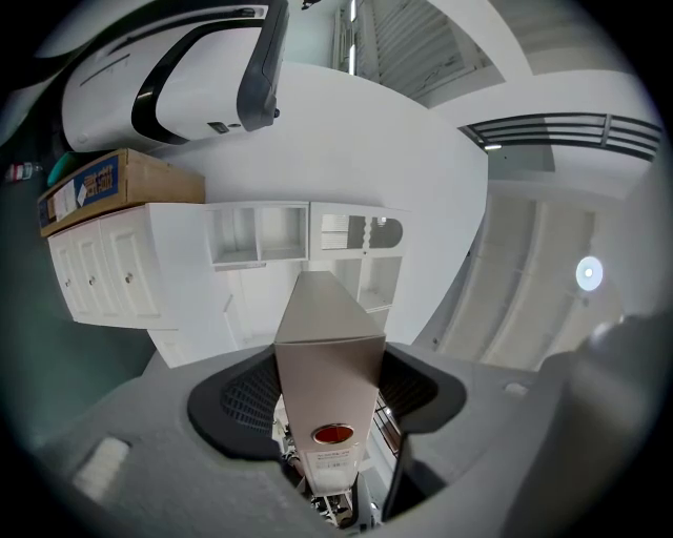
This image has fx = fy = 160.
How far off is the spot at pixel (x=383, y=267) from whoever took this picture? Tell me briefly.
123.6 cm, roughly.
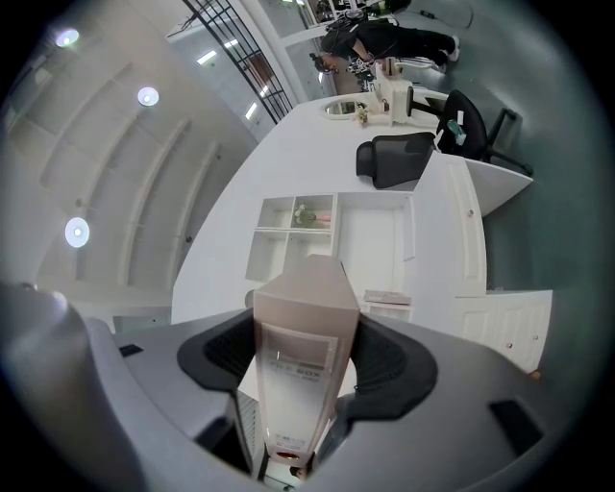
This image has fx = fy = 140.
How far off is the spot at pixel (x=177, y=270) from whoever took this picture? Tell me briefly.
361.1 cm, roughly.
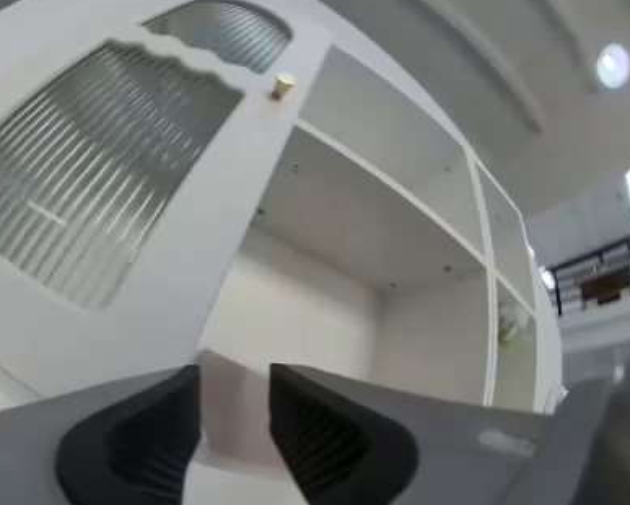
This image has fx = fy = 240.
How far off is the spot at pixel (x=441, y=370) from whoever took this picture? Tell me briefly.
38.6 cm, roughly.
